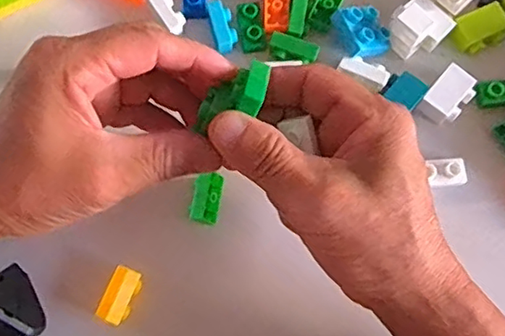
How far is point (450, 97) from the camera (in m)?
0.36
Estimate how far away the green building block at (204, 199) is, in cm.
35.3
